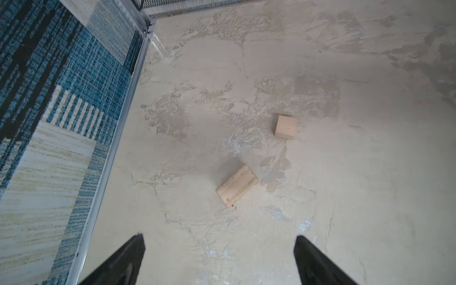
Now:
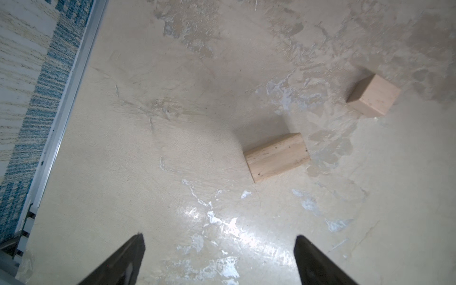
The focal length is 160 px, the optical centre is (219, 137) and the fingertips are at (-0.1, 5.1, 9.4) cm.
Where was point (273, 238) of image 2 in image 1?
[261, 254]
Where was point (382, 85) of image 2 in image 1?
[285, 119]
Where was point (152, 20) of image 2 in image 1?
[149, 128]
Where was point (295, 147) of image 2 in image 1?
[245, 173]
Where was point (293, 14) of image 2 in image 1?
[226, 99]
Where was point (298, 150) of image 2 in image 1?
[247, 174]
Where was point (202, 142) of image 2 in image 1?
[190, 192]
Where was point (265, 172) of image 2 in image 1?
[231, 197]
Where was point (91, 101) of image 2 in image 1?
[115, 188]
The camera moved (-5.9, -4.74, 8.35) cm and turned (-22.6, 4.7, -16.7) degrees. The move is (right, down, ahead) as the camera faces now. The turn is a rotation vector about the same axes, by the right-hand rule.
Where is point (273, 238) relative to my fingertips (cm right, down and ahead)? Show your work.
In image 1: (261, 254)
Lens distortion: small
Corrected for the turn = (261, 254) rotated by (22.6, -4.7, 16.7) degrees = (221, 179)
Shift in y = 179 - 238 = -59 px
Pixels from centre = 179 - 137 = 42 px
Depth = (focal length * move down - pixels from centre * move ahead) / shift = (160 * (-4.74) - 42 * 8.35) / (-59) = (-758.4 - 350.7) / (-59) = -1109.1 / (-59) = 18.8 cm
Right of the camera ~ 6.5 cm
Down from the camera ~ 11.1 cm
Offset = (right, down, depth) - fingertips = (6.5, 11.1, 18.8) - (-0.1, 5.1, 9.4) = (6.6, 6.0, 9.4) cm
Between the fingers? no
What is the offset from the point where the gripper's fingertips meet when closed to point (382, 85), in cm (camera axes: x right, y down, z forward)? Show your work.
In image 1: (285, 119)
Lens distortion: small
Corrected for the turn = (285, 119) rotated by (22.6, -4.7, 16.7) degrees = (288, 72)
Shift in x = 288 - 382 = -94 px
Pixels from centre = 288 - 219 = 69 px
Depth = (focal length * move right - pixels from centre * move ahead) / shift = (160 * (-5.9) - 69 * 8.35) / (-94) = (-944 - 576.15) / (-94) = -1520.15 / (-94) = 16.2 cm
Right of the camera ~ 16.7 cm
Down from the camera ~ -4.9 cm
Offset = (right, down, depth) - fingertips = (16.7, -4.9, 16.2) - (-0.1, 5.1, 9.4) = (16.8, -10.0, 6.8) cm
Between the fingers? no
